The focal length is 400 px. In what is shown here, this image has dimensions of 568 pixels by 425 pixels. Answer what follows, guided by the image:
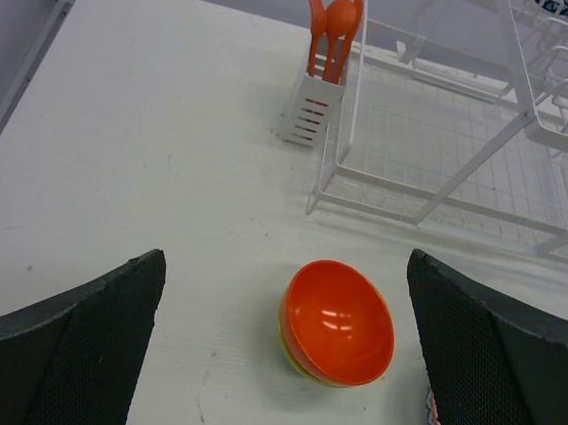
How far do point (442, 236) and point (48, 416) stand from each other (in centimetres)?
49.6

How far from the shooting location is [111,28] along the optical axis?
22.53 inches

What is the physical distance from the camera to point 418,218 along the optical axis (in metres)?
0.473

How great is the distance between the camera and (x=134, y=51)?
55.9cm

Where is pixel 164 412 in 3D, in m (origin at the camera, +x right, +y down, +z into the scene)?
(-0.104, 0.174, 0.351)

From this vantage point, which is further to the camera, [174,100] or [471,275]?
[174,100]

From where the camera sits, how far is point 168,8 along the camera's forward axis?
617 millimetres

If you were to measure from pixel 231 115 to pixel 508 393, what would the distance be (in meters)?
0.505

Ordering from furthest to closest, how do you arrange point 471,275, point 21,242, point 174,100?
point 174,100
point 471,275
point 21,242

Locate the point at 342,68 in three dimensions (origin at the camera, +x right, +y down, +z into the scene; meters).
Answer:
(0.067, -0.164, 0.451)

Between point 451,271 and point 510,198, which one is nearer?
point 451,271

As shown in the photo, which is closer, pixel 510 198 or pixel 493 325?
pixel 493 325

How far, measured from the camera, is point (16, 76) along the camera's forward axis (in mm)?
531

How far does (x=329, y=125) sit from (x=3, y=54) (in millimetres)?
434

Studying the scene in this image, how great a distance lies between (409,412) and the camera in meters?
0.391

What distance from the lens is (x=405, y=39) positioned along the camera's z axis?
566 mm

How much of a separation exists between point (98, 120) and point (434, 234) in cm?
44.1

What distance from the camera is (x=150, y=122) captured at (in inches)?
19.83

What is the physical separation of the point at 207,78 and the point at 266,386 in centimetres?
40.6

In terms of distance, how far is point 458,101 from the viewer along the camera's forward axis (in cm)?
65.1

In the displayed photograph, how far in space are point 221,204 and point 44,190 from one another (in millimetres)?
185

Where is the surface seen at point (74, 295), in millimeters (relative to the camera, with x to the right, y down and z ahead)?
(-54, 21, 105)

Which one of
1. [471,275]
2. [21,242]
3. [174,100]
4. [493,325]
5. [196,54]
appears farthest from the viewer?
[196,54]
